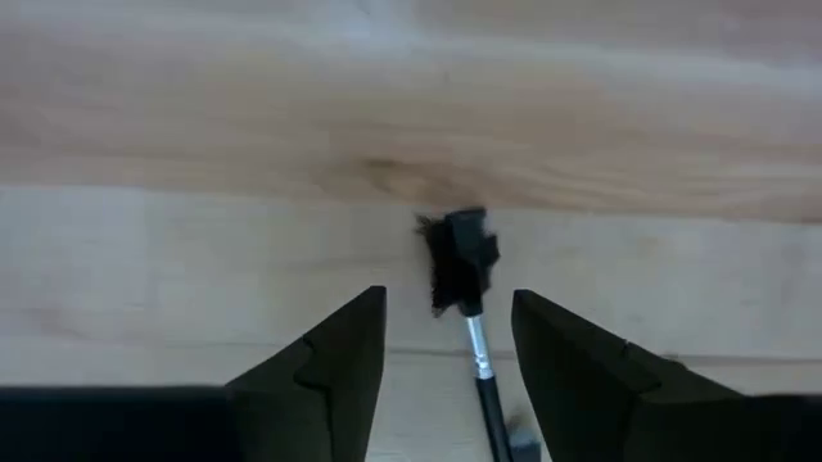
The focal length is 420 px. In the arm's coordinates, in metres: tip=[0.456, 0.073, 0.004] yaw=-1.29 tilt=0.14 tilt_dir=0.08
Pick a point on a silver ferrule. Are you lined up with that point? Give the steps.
Silver ferrule: pixel (475, 321)
Spot straight below the gripper: (446, 286)
Error right in the image ≈ 0.009 m
Error up in the image ≈ -0.011 m
Image right, in the arm's axes = (cos(yaw), sin(yaw)) = (cos(-1.29), sin(-1.29)) = (0.277, -0.961)
Image up, in the arm's axes = (-sin(yaw), cos(yaw)) = (0.961, 0.277)
Move = error right × image right + error up × image up = 0.009 × (0.277, -0.961) + (-0.011) × (0.961, 0.277) = (-0.008, -0.012) m
Goal = tip + move = (0.456, 0.073) + (-0.008, -0.012) = (0.448, 0.061) m
Distance to move = √((-0.008)² + (-0.012)²) = 0.014 m
Lined up (within 0.02 m)? 0.014 < 0.02, so yes
